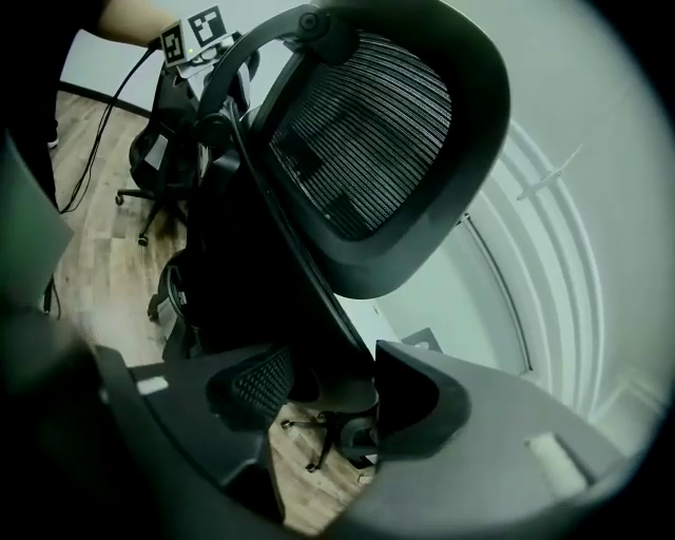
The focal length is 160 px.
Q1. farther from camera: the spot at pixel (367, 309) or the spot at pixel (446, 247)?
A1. the spot at pixel (446, 247)

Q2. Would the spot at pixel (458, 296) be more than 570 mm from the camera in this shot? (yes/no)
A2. yes

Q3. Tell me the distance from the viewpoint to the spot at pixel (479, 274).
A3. 1065 mm

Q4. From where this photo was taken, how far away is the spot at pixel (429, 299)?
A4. 1227 mm

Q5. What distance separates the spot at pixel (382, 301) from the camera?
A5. 1272 mm

